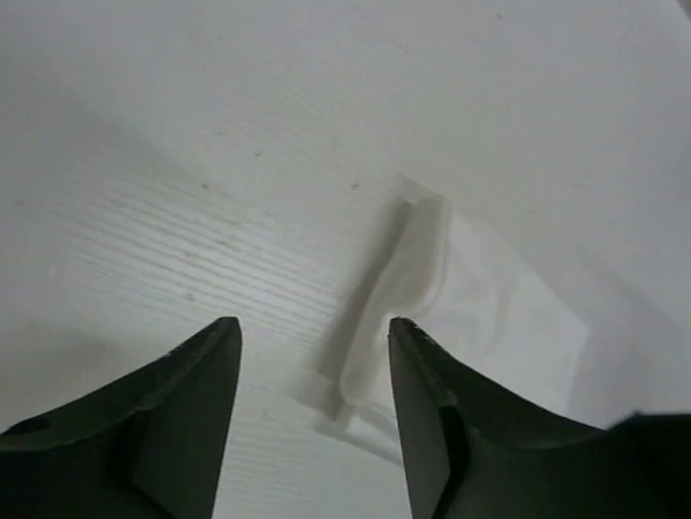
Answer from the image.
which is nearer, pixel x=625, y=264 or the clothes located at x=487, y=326 The clothes located at x=487, y=326, by the look of it.
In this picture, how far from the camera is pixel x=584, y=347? 0.379 metres, roughly.
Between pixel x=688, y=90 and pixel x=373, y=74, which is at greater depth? pixel x=688, y=90
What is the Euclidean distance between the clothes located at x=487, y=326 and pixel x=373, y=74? About 0.157 metres apart.
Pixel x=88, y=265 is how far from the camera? I'd say 0.184 metres.
